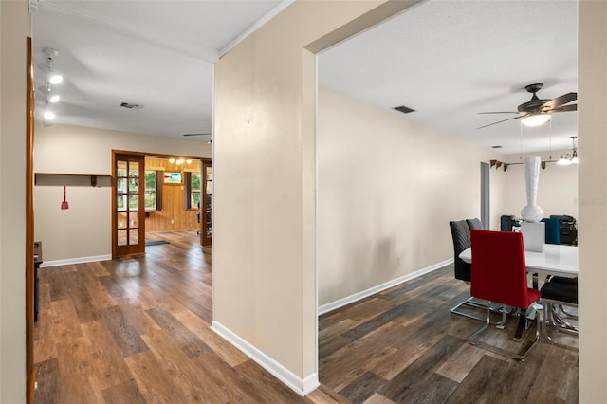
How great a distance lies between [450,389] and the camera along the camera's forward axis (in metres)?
2.05

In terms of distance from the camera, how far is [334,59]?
9.27 ft

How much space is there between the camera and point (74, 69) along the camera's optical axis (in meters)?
3.16

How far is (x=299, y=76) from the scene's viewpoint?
1968 mm

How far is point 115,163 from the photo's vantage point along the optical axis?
19.9 feet

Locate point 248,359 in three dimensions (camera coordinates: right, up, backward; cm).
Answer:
(-43, -123, -235)

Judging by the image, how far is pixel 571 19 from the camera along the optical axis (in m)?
2.17

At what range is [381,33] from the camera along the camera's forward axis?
237 cm

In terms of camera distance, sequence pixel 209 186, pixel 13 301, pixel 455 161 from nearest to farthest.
1. pixel 13 301
2. pixel 455 161
3. pixel 209 186

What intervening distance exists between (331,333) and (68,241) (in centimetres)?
535

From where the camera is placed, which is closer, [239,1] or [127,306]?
[239,1]

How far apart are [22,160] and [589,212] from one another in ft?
7.03

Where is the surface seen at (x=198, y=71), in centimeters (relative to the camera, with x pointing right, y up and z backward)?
(-112, 140, -323)

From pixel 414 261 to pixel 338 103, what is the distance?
2840 mm

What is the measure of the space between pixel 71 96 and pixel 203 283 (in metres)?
3.09

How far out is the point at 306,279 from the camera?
6.52 feet

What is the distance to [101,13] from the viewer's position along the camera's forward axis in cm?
223

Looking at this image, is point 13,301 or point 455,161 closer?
point 13,301

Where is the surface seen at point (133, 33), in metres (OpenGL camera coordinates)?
(-1.35, 1.34, -2.40)

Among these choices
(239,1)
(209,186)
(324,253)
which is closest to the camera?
(239,1)

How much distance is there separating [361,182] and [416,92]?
1.25 meters

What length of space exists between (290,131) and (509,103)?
11.9 feet
